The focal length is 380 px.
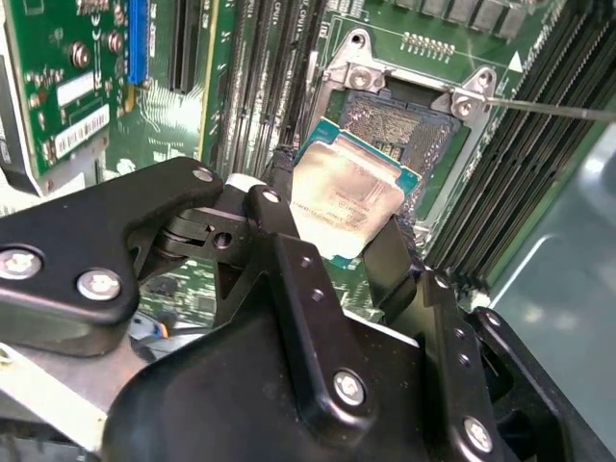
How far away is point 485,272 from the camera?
213 millimetres

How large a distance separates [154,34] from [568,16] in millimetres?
161

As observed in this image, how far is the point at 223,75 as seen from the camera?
0.15 meters

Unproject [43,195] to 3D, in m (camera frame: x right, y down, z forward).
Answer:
(-0.084, -0.011, 0.121)

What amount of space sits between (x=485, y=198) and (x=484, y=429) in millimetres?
140

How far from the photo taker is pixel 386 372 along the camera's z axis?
80 millimetres

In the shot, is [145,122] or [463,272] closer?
[145,122]

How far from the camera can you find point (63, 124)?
0.12 meters

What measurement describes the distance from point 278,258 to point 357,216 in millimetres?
68

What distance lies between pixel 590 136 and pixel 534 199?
3.6 centimetres

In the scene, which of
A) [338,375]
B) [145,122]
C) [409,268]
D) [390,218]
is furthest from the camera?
[145,122]

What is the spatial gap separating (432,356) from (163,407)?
0.194 ft

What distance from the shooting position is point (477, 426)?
0.07 metres

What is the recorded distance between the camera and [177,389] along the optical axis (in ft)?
0.18

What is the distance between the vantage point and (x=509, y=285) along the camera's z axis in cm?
21.3

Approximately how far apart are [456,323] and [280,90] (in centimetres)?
11.7

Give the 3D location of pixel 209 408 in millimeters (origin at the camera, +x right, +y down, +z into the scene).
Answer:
(-14, 26, 54)

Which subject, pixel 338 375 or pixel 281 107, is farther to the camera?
pixel 281 107

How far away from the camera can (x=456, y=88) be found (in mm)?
158

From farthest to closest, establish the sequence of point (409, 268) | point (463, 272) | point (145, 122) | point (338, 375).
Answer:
point (463, 272) → point (145, 122) → point (409, 268) → point (338, 375)

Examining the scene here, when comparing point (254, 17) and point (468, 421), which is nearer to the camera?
point (468, 421)

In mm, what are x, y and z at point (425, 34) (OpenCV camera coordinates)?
(47, -77, 150)

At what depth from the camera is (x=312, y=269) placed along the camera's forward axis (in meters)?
0.08
